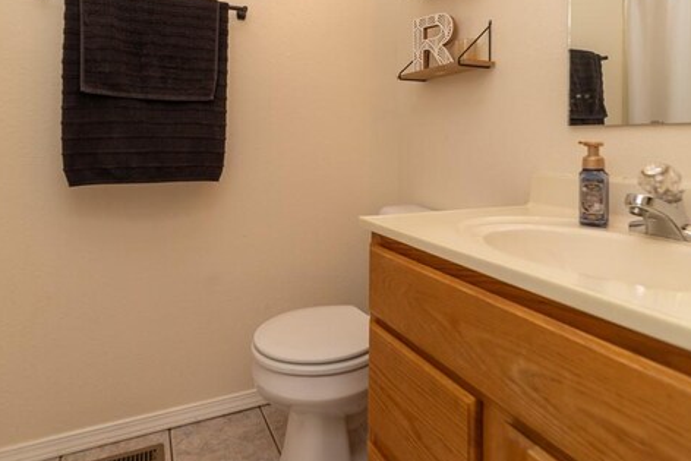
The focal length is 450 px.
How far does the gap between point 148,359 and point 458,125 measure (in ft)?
4.21

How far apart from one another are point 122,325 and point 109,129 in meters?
0.64

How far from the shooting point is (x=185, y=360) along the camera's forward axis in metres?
1.59

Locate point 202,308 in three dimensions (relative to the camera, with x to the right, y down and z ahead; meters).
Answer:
(-0.50, 0.27, 1.59)

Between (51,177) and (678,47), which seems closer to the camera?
(678,47)

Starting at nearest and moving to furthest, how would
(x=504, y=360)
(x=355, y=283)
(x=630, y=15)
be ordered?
(x=504, y=360) → (x=630, y=15) → (x=355, y=283)

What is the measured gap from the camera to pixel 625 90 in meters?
0.96

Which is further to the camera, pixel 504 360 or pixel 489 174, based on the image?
pixel 489 174

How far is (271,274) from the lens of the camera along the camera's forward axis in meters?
1.68

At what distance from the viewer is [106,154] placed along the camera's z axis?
1.29 metres

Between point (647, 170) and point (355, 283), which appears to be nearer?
point (647, 170)

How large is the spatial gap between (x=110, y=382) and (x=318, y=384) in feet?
2.56

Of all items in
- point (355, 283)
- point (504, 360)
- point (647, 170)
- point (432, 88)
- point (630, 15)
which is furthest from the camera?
point (355, 283)

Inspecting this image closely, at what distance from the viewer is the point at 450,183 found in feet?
4.86

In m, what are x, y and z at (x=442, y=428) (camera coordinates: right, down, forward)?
(0.15, 0.31, 0.72)

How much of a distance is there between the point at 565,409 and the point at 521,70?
36.7 inches

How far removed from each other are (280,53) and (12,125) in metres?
0.85

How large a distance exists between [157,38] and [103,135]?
329 mm

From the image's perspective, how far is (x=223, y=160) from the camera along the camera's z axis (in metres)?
1.45

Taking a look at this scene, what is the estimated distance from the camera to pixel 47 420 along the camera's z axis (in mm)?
1412

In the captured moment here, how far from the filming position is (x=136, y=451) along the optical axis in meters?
1.45

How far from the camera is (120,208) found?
1432 mm

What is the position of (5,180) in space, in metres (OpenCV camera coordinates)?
(-0.98, -0.14, 1.28)
